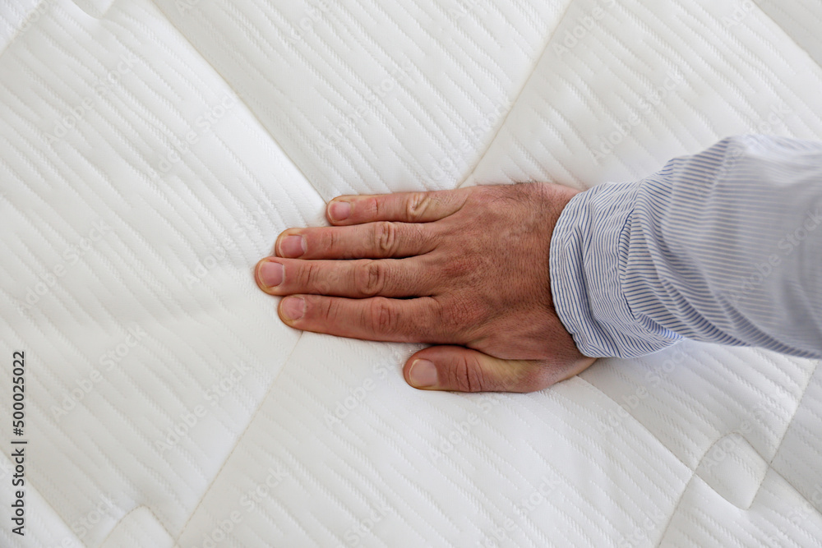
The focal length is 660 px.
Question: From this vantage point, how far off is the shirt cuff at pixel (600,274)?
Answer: 0.364 m

